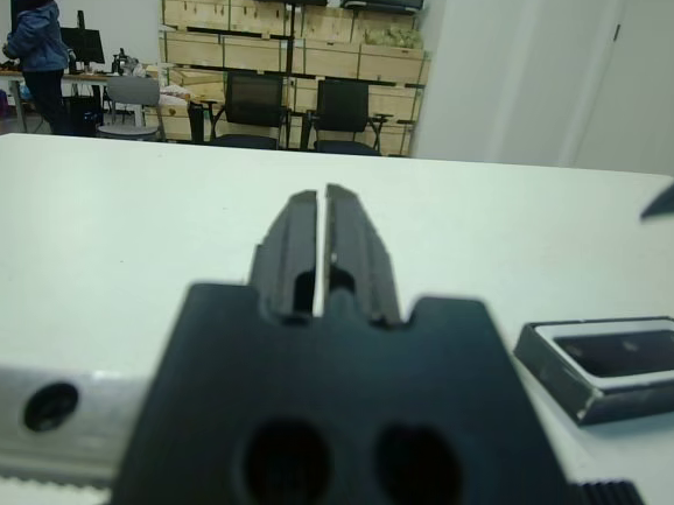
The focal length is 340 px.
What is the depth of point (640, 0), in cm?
237.7
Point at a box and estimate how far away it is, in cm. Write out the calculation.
Location: (568, 380)
Edges: (609, 320), (614, 420)
Apparent size = √((614 - 609)² + (420 - 320)²) = 100 px
True size ≈ 5.9 cm
Distance from the camera = focal length × true size / apparent size = 340 × 5.9 / 100 = 20.1 cm
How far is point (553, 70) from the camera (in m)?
2.807
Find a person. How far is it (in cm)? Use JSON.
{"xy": [32, 40], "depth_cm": 210.8}
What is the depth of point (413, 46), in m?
3.236
